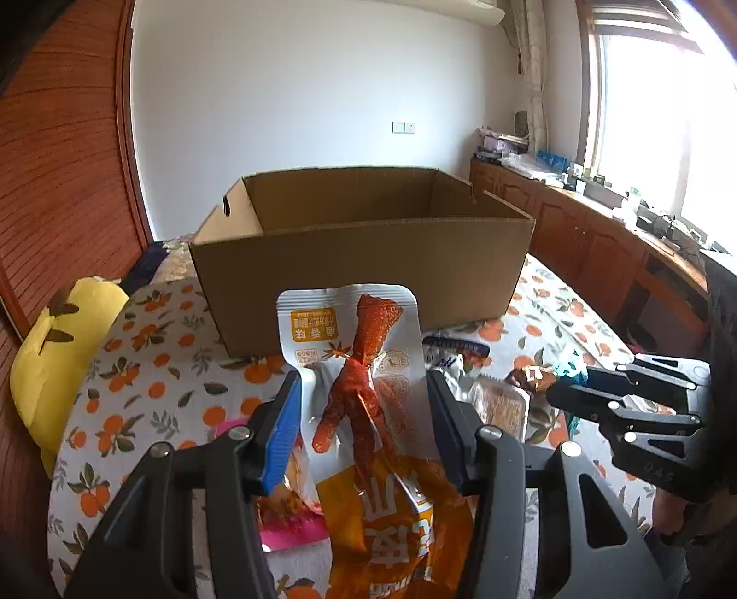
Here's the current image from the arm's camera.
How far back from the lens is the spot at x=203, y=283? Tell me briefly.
The depth of the spot at x=203, y=283 is 191mm.
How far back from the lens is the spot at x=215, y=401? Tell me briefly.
The depth of the spot at x=215, y=401 is 210mm.
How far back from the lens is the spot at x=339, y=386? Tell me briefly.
The depth of the spot at x=339, y=386 is 116mm.
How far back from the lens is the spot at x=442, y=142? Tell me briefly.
The depth of the spot at x=442, y=142 is 1837mm.
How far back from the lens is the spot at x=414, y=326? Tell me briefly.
The depth of the spot at x=414, y=326 is 139mm.
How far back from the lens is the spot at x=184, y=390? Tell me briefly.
The depth of the spot at x=184, y=390 is 214mm.
